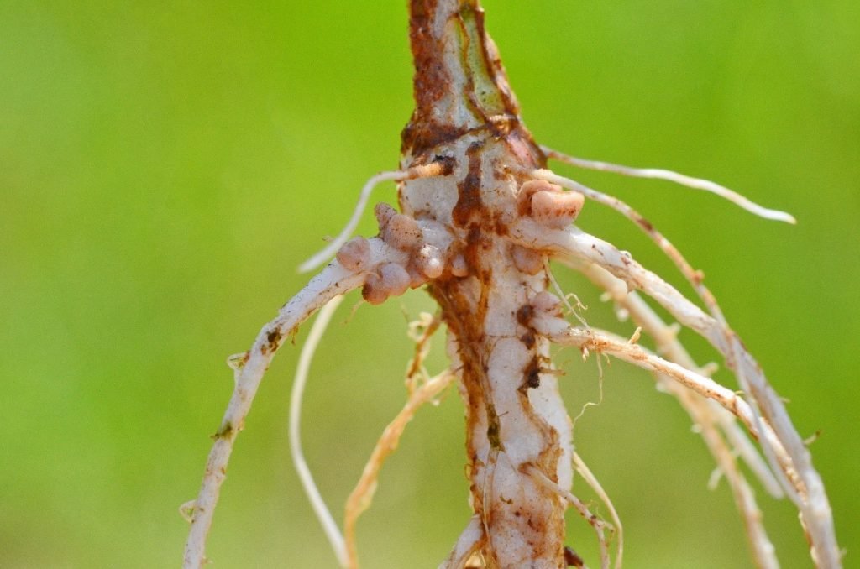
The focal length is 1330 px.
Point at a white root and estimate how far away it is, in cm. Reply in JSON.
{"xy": [677, 180], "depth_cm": 11.7}
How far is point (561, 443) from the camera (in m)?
0.117
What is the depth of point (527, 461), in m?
0.114
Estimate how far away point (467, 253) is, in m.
0.115
